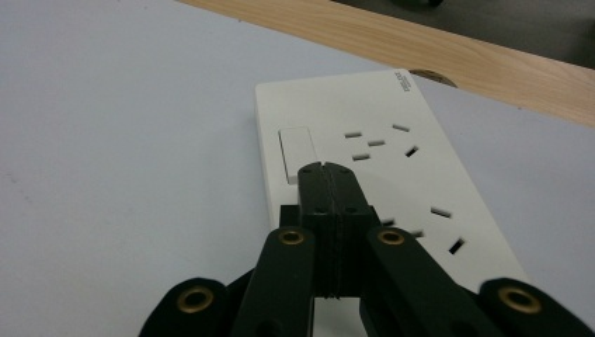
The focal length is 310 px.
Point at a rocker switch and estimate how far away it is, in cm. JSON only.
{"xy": [296, 152], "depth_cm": 13.3}
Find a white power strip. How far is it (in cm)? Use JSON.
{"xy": [365, 153], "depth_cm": 13.2}
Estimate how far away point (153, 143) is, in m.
0.17
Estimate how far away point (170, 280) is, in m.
0.13
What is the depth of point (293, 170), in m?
0.13
